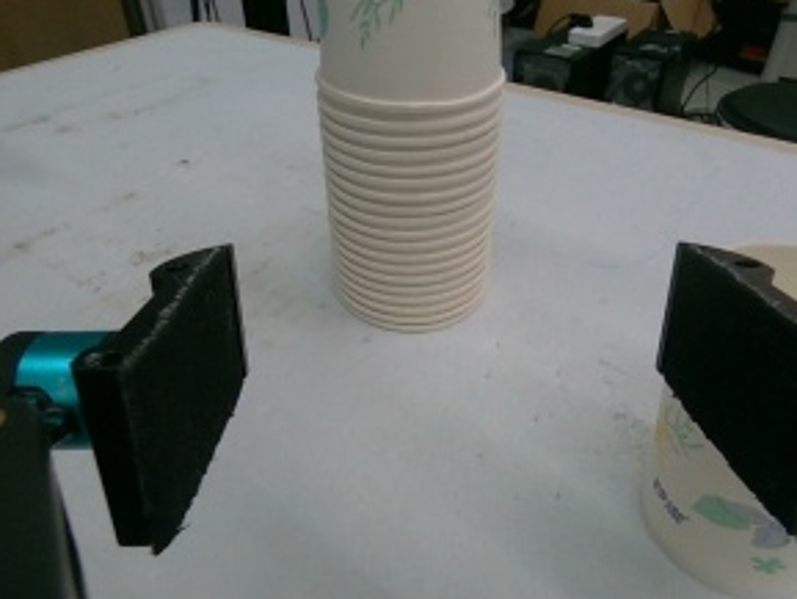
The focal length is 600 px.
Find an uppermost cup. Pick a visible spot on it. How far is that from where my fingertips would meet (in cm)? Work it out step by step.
Where the fingertips would meet: pixel (452, 349), depth: about 11.2 cm
Uppermost cup: pixel (412, 31), depth: about 18.8 cm
Forward = object depth - fingertip depth = 18.8 - 11.2 = 7.6 cm
Right of the fingertips: about -0.7 cm
Down from the fingertips: about -9.5 cm
Total distance = sqrt(forward^2 + right^2 + down^2) = sqrt(7.6^2 + (-0.7)^2 + (-9.5)^2) = 12.2 cm
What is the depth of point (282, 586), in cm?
17.5
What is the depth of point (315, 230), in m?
0.330
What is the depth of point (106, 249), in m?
0.319
